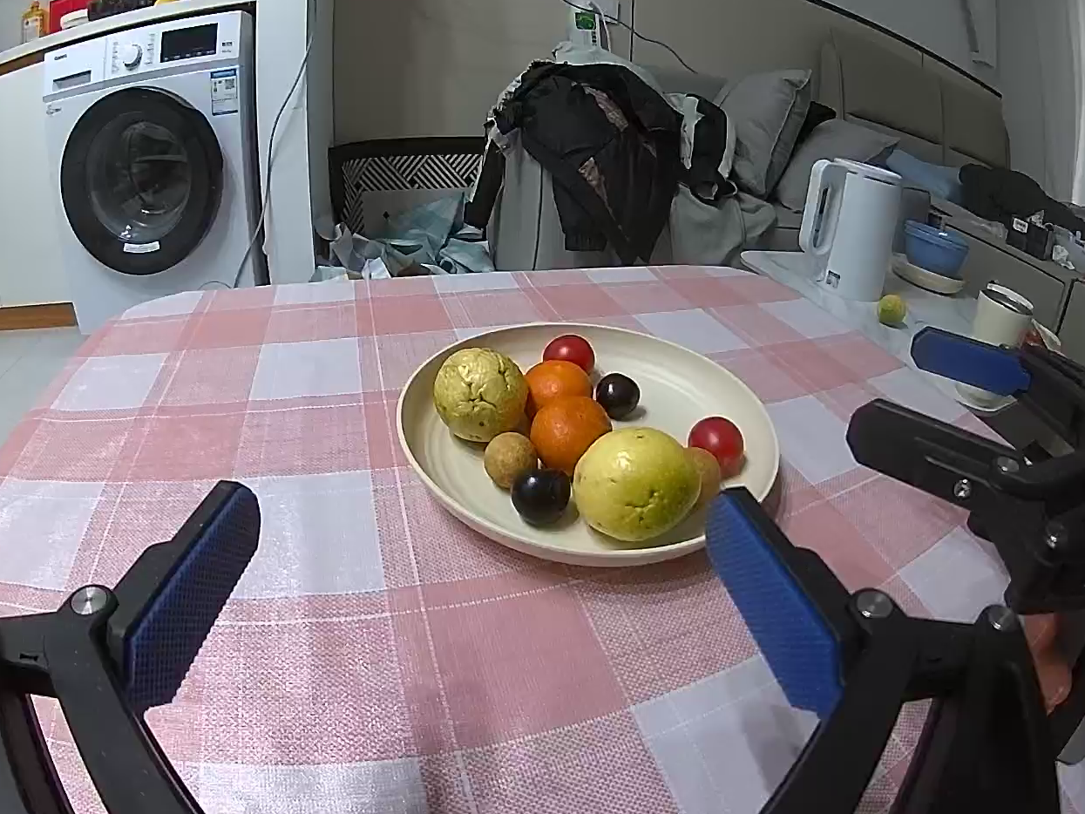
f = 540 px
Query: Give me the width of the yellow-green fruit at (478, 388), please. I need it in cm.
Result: ~4.4 centimeters
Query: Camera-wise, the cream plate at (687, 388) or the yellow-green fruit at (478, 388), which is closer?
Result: The yellow-green fruit
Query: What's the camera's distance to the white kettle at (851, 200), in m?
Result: ~0.686 meters
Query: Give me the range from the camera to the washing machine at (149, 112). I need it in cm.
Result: ~99.4 centimeters
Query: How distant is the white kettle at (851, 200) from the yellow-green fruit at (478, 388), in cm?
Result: ~76.7 centimeters
